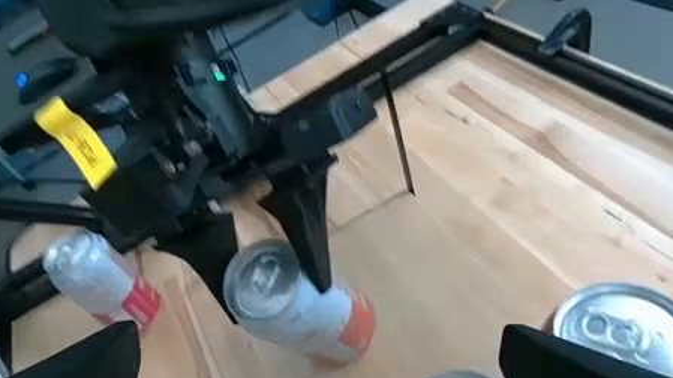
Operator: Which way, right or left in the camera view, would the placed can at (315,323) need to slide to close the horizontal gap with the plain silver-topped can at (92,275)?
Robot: left
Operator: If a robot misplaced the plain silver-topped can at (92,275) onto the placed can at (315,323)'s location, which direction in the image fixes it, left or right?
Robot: left
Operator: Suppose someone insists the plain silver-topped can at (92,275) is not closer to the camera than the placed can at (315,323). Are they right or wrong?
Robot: right
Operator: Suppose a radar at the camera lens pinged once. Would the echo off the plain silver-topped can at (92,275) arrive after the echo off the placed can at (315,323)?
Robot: yes
